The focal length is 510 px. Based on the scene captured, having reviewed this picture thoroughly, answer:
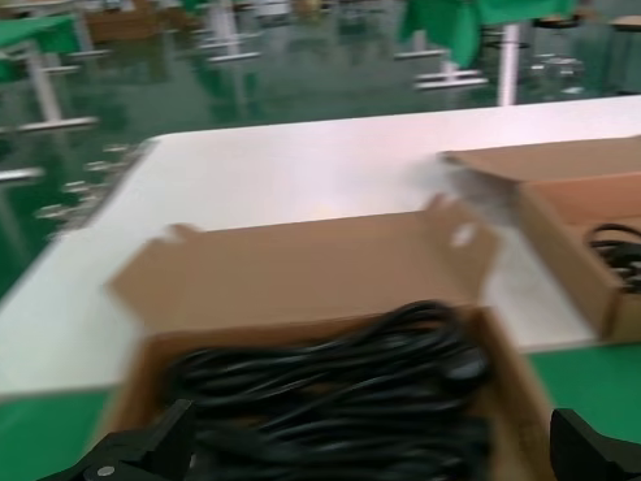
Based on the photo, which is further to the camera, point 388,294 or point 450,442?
point 388,294

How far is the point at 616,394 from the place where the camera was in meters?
0.315

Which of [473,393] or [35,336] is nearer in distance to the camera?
[473,393]

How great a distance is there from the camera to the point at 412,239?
1.499ft

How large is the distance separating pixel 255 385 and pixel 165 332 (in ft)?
0.239

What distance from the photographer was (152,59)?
4.888 meters

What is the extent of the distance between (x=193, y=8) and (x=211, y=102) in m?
1.553

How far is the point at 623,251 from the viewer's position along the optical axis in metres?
0.405

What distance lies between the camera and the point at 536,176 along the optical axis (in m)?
0.473

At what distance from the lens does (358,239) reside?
46.7cm

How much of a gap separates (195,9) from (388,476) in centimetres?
495.6

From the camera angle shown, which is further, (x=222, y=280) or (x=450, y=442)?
(x=222, y=280)

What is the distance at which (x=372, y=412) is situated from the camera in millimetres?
297

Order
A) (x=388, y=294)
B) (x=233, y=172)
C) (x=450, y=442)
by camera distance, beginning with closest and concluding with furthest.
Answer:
(x=450, y=442) → (x=388, y=294) → (x=233, y=172)

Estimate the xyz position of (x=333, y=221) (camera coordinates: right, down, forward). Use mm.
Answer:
(13, -19, 507)

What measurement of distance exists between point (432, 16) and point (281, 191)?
2.659m

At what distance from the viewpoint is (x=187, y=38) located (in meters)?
5.536

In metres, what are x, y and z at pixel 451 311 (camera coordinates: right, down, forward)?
(0.084, 0.045, 0.323)

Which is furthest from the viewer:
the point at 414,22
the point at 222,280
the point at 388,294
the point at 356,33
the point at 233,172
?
the point at 356,33

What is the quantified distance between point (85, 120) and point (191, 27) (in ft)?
8.484

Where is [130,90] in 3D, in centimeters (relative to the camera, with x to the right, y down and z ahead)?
(-147.1, -116.7, 398.4)

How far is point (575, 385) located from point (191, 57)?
5.018m

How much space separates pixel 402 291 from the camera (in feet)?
1.239
